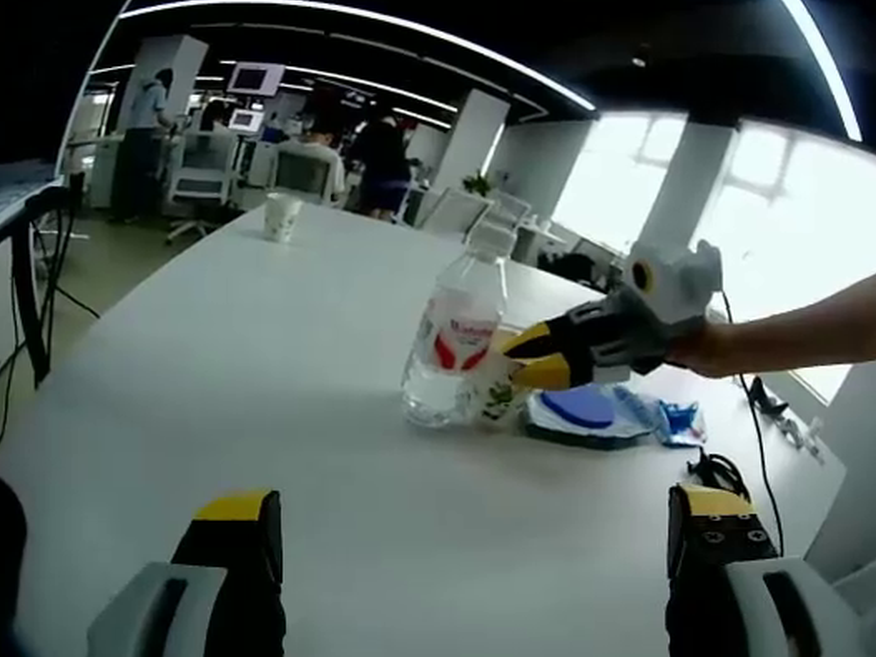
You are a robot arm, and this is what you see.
**How is the bottle positioned relative to the camera? Give its x, y, z in m, where the axes are x right, y down, z forward.**
(0.002, -0.026, 0.255)

**Give the 3D coordinates of the paper cup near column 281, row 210 relative to the camera origin, in m, with the axis convention x right, y down, z forward.**
(-0.327, -0.241, 0.538)

